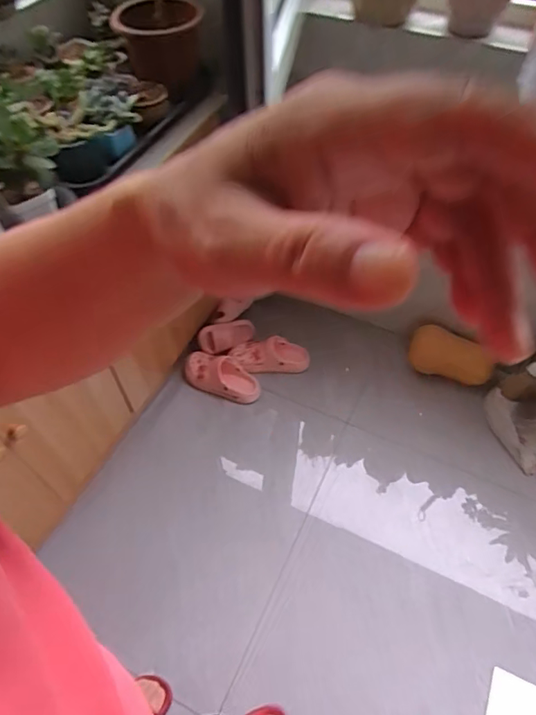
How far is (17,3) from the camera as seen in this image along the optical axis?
2.526 ft

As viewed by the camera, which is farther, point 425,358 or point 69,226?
point 425,358

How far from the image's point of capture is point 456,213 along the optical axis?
160 millimetres

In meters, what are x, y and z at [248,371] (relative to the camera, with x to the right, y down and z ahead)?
(-0.059, 0.042, 1.534)

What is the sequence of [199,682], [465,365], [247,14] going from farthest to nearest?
[465,365], [199,682], [247,14]

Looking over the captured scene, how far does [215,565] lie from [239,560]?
6.8cm

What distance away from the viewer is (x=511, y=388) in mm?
1322

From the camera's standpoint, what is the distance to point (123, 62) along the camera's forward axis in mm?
897

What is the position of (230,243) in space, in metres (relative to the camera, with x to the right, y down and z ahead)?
(-0.011, -0.032, 0.141)

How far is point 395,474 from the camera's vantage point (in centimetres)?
251.8

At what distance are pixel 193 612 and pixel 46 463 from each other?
52.6 cm

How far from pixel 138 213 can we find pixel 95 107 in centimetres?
76.9

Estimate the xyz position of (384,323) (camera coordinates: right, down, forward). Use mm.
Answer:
(362, -106, 1537)

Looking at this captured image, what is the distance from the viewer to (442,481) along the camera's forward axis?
2379mm

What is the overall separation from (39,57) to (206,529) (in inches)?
45.02

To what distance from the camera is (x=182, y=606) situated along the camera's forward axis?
49.22 inches

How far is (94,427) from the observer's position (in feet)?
3.996

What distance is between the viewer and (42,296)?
0.798ft

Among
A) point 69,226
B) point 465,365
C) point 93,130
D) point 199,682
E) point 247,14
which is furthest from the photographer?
point 465,365

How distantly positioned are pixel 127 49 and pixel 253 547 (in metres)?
1.163

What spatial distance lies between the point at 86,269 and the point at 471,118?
0.549 ft

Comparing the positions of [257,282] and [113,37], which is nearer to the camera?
[257,282]

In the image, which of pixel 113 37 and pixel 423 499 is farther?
pixel 423 499
